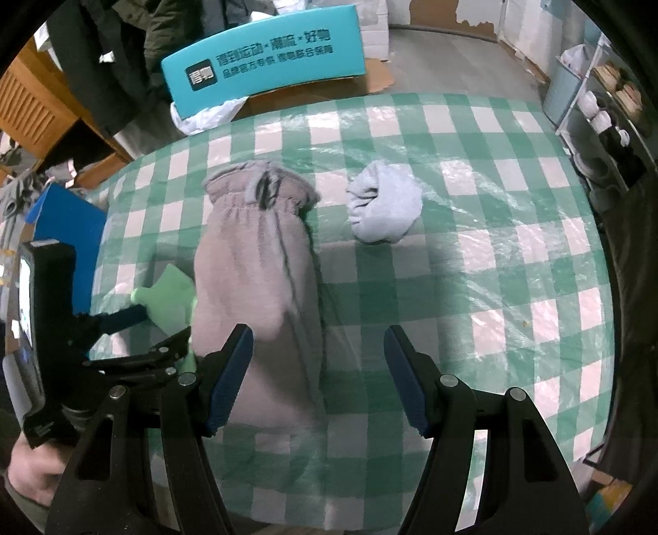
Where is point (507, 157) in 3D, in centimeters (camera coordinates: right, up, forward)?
(19.1, 11.0, 18.6)

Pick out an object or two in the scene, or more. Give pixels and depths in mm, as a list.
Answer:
- teal box (263, 71): 324 mm
- counter (493, 267): 176 mm
- towel (255, 280): 175 mm

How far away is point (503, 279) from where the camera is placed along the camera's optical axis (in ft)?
0.559

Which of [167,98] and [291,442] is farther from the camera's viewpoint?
[167,98]

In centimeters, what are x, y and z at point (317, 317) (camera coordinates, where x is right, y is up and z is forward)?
(-0.1, -3.7, 18.1)

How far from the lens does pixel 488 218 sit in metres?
0.186

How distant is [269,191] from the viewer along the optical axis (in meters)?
0.175

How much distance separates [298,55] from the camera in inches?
11.98

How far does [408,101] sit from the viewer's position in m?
0.214

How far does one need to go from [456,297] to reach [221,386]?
17.7 cm

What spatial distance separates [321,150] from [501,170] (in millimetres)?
182

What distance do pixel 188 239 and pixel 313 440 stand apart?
0.726ft

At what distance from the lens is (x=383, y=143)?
21.9 cm

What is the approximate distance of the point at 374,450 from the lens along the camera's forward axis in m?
0.148

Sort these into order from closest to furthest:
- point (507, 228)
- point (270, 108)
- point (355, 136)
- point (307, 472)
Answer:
point (307, 472) < point (507, 228) < point (355, 136) < point (270, 108)

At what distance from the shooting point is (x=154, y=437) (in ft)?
0.563

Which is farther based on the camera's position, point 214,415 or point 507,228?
point 507,228

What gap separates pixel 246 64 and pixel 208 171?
23.3cm
